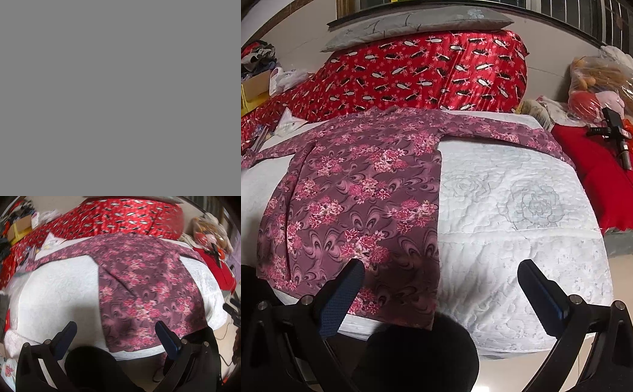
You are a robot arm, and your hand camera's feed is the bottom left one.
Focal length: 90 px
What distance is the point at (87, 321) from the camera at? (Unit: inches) Around 7.3 in.
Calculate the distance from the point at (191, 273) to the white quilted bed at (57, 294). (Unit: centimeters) It's about 46.7 cm.
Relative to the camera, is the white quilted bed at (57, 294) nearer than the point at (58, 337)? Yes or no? no
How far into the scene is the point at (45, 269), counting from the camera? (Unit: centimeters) 29.5 cm from the camera.
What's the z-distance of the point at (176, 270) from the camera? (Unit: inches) The camera is 9.6 in from the point at (176, 270).
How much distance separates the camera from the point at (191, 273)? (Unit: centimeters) Estimated at 26.5 cm.
